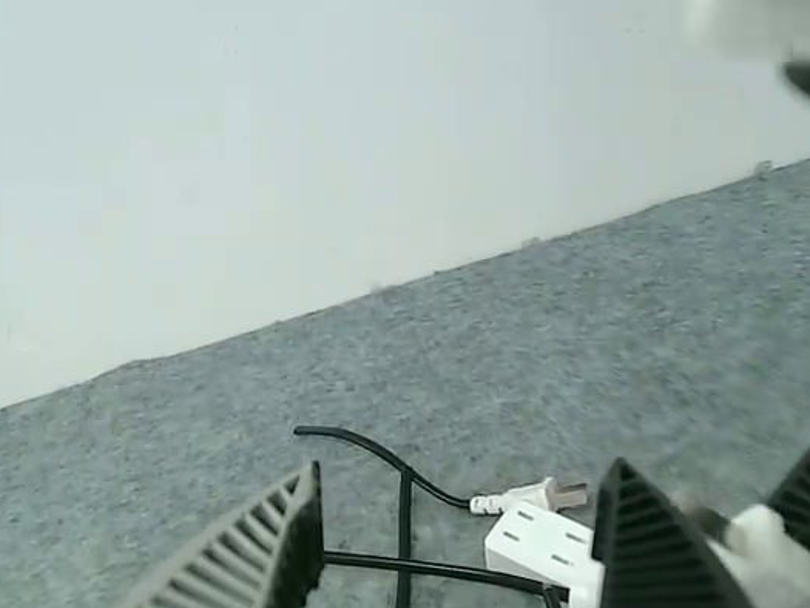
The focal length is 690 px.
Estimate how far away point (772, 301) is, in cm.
40.0
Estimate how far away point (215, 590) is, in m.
0.092
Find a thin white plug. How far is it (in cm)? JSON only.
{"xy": [554, 496], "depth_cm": 30.9}
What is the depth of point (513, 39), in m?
0.427
